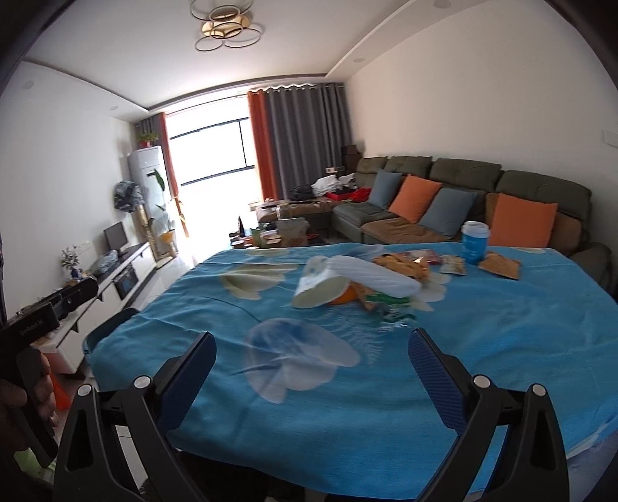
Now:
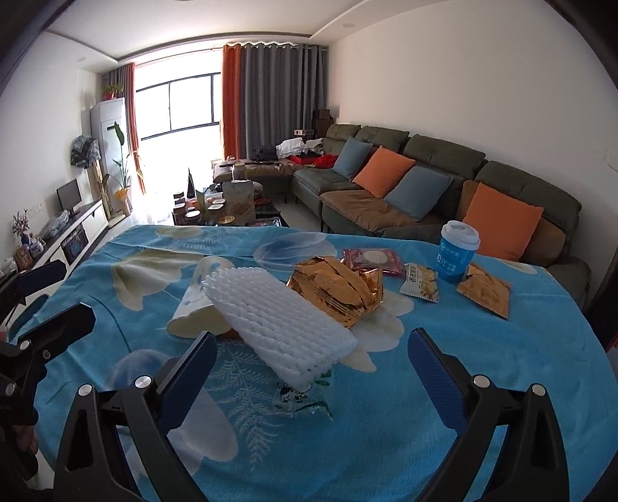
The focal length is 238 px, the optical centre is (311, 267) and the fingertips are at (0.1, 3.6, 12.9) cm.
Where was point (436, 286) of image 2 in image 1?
[463, 265]
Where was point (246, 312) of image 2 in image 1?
[365, 272]
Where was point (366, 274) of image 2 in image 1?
[417, 261]
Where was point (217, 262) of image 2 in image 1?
[324, 258]
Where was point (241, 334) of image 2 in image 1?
[363, 283]
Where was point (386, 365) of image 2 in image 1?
[439, 308]
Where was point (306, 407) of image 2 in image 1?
[400, 318]
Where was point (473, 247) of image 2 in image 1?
[485, 235]
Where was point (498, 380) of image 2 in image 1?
[513, 313]
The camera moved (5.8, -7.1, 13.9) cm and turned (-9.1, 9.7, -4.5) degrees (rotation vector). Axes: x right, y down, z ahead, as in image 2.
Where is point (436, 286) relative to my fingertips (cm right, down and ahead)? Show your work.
Same point in image 1: (463, 265)
Lens distortion: significant, but it mostly cancels in the depth
Without the rotation = (463, 265) rotated by (9.1, -9.7, 4.5) degrees = (414, 238)
Disparity in y = 238 - 286 = -48 px
Pixels from centre = 238 - 267 = -29 px
Depth = (focal length * move down - pixels from centre * move ahead) / disparity = (238 * (-7.1) - (-29) * 13.9) / (-48) = (-1689.8 - (-403.1)) / (-48) = -1286.7 / (-48) = 26.8 cm
Right of the camera ≈ 15.7 cm
Down from the camera ≈ 2.4 cm
Offset = (right, down, depth) - fingertips = (15.7, 2.4, 26.8) - (0.1, 3.6, 12.9) = (15.6, -1.2, 13.9) cm
Between the fingers? no
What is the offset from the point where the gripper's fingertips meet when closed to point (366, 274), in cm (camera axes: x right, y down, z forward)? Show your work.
Same point in image 1: (417, 261)
Lens distortion: small
Without the rotation = (417, 261) rotated by (9.1, -9.7, 4.5) degrees = (374, 231)
Disparity in y = 231 - 274 = -43 px
Pixels from centre = 231 - 267 = -36 px
Depth = (focal length * move down - pixels from centre * move ahead) / disparity = (238 * (-7.1) - (-36) * 13.9) / (-43) = (-1689.8 - (-500.4)) / (-43) = -1189.4 / (-43) = 27.7 cm
Right of the camera ≈ 6.6 cm
Down from the camera ≈ 0.8 cm
Offset = (right, down, depth) - fingertips = (6.6, 0.8, 27.7) - (0.1, 3.6, 12.9) = (6.5, -2.8, 14.8) cm
Between the fingers? no
